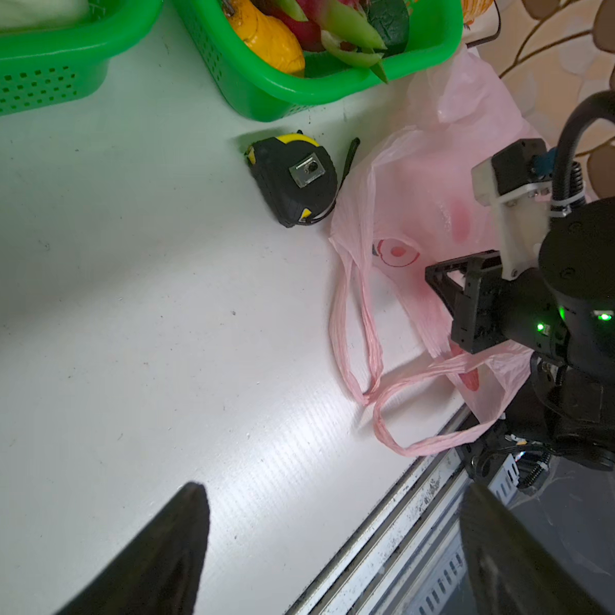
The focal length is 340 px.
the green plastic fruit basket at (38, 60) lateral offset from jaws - 6 inches to the left
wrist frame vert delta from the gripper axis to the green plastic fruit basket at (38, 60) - 4 inches up
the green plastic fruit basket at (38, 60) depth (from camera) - 7 inches
